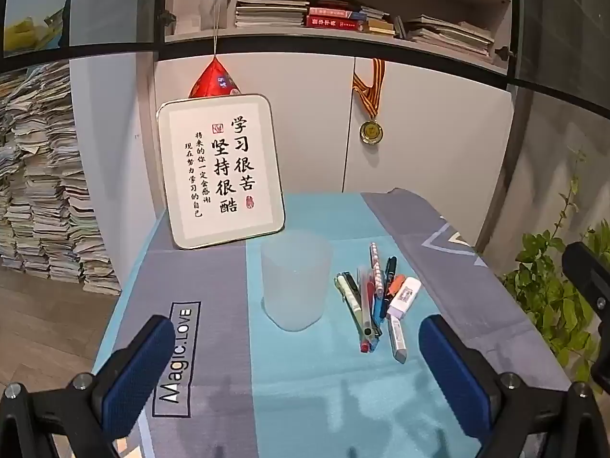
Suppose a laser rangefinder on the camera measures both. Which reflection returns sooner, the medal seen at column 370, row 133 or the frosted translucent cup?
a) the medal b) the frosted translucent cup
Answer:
b
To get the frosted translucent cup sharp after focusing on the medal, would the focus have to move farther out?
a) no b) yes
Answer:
a
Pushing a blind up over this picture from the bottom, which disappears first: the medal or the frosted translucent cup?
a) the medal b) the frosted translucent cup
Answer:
b
